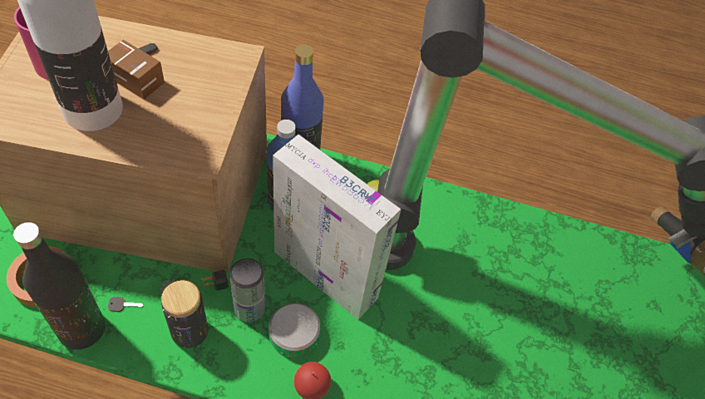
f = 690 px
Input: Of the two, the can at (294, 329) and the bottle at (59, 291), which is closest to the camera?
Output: bottle
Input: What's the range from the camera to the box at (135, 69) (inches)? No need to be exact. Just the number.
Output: 41
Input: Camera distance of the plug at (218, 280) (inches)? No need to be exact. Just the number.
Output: 46
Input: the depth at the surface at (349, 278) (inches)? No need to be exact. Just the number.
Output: 44
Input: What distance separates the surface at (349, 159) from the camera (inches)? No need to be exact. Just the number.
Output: 55
